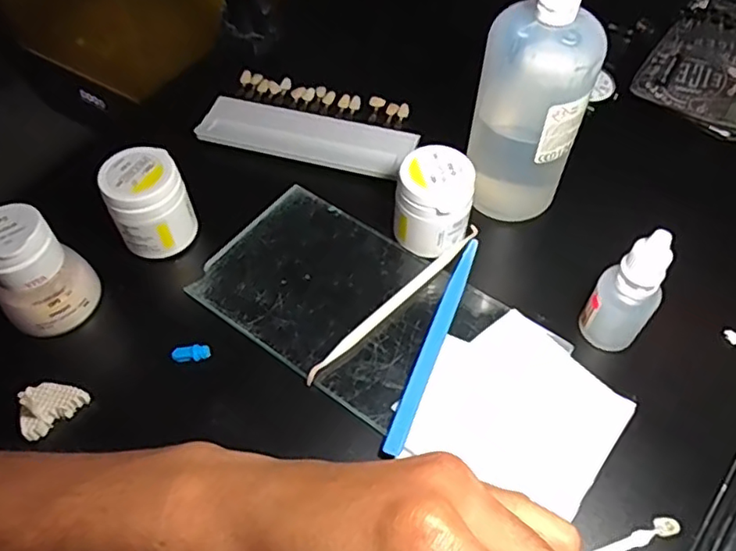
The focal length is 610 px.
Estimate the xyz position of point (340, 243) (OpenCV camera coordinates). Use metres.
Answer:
(-0.017, -0.020, 0.372)

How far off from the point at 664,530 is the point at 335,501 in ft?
0.597

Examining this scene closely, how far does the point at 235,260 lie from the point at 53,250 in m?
0.098

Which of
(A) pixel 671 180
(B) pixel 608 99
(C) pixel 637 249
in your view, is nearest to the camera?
(C) pixel 637 249

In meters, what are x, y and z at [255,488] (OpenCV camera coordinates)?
(-0.037, 0.070, 0.201)

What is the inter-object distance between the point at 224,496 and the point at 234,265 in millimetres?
185

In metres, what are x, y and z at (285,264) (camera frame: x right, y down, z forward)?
(-0.049, -0.006, 0.362)

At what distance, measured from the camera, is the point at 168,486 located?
8.10 inches

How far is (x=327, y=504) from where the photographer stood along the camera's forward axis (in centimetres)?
18.3

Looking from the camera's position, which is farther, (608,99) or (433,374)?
(608,99)

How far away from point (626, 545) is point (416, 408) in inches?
4.42

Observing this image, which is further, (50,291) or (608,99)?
(608,99)

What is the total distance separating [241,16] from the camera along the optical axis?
1.586ft

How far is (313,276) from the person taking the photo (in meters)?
0.359

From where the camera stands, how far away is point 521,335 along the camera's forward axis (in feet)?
1.106

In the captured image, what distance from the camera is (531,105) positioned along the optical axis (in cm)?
31.4

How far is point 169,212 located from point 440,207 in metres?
0.152

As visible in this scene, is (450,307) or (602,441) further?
(450,307)

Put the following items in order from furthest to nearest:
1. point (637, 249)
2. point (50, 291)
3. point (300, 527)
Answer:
point (50, 291) → point (637, 249) → point (300, 527)

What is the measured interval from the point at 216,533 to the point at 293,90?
1.103ft

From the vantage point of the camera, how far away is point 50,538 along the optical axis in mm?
199

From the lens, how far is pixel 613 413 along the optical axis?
0.310 metres

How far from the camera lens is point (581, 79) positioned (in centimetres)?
30.1
